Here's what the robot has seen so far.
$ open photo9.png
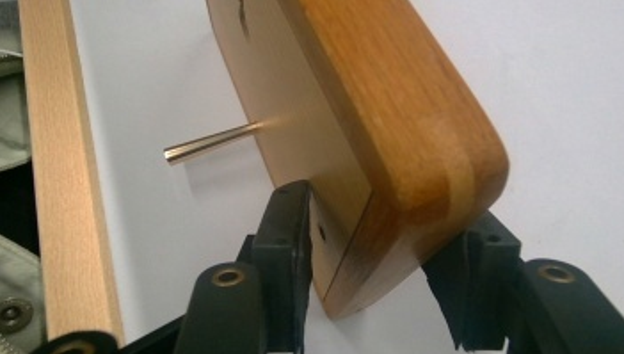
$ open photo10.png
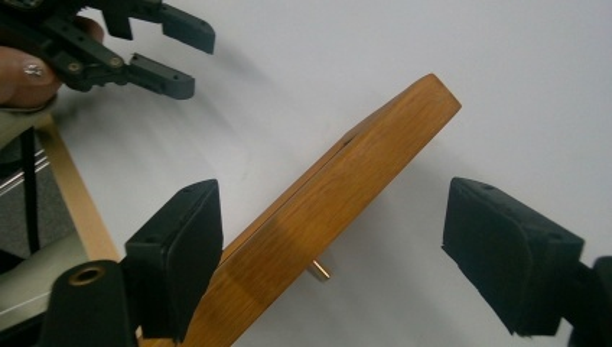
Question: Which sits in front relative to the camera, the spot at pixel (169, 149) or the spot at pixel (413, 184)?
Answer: spot at pixel (413, 184)

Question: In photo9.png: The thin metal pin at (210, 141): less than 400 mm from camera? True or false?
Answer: true

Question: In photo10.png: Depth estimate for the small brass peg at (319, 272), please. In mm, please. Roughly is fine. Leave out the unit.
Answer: 205

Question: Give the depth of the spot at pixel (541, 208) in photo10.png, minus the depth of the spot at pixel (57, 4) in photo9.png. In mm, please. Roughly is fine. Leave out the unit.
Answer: -32

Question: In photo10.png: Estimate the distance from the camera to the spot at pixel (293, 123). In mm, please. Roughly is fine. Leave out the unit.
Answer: 258

